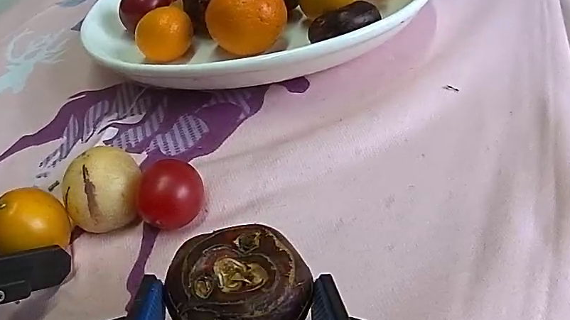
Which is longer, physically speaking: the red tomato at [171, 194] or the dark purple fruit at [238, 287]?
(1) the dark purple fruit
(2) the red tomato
(1)

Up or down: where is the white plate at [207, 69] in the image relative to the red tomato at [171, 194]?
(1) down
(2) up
(2)

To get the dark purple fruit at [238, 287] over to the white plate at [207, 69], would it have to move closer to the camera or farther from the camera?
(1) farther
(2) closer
(1)

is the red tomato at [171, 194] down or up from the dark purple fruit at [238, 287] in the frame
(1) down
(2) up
(2)

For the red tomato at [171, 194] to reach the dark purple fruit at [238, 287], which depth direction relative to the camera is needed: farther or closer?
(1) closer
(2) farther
(1)

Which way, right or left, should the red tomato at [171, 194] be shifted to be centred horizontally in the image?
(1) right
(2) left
(1)

